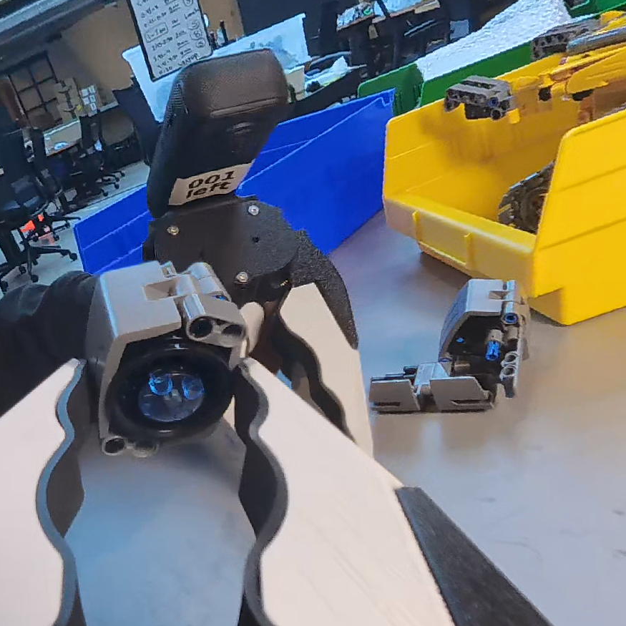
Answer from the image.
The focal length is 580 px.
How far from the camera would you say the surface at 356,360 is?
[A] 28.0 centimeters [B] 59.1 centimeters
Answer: A
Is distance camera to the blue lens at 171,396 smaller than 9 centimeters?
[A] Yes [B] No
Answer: B
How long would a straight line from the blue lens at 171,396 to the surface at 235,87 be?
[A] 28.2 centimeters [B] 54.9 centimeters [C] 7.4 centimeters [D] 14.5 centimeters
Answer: D
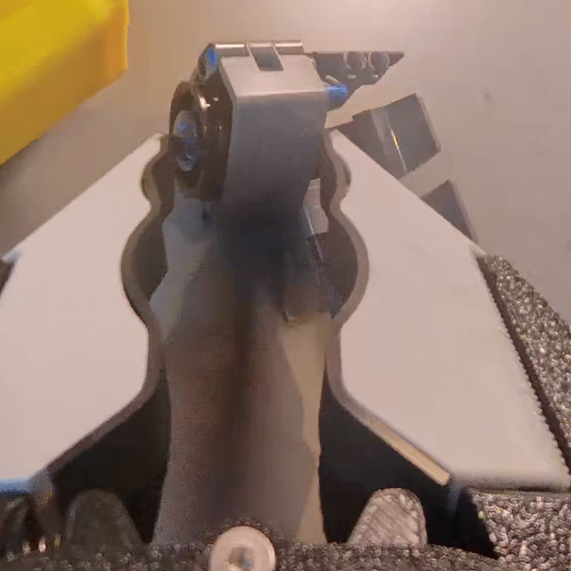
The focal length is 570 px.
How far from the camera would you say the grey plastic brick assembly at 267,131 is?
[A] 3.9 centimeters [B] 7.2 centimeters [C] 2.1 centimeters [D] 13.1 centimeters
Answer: D
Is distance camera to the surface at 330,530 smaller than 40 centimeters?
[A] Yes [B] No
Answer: A
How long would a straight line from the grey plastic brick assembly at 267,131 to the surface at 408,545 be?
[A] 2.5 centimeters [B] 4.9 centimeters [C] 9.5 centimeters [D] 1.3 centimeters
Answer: C
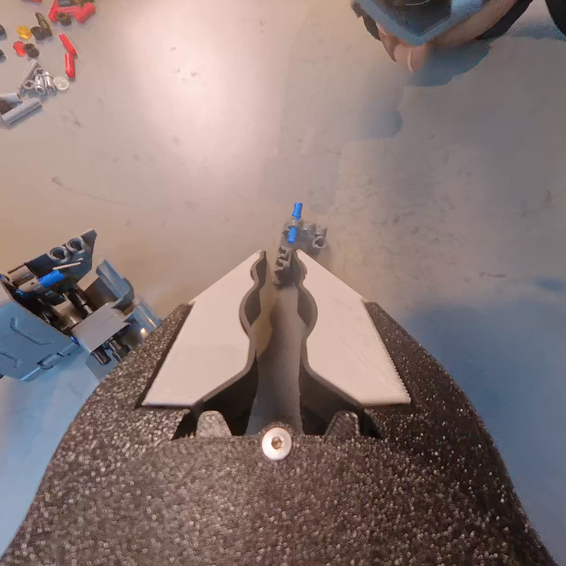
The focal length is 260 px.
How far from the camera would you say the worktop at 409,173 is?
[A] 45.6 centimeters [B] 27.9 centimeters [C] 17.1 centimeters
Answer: C
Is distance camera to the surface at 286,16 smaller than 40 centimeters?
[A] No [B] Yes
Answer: B
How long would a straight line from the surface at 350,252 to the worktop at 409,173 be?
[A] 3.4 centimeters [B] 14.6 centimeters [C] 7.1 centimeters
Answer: C
